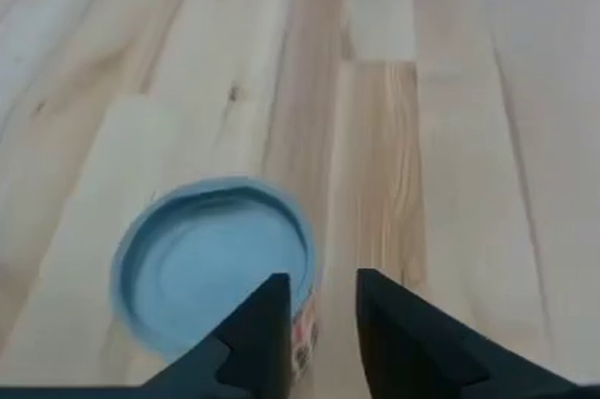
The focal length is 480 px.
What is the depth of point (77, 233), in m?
0.23
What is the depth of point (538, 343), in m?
0.18
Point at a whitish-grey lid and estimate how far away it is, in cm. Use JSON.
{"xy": [220, 235], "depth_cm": 16.0}
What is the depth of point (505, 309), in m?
0.19
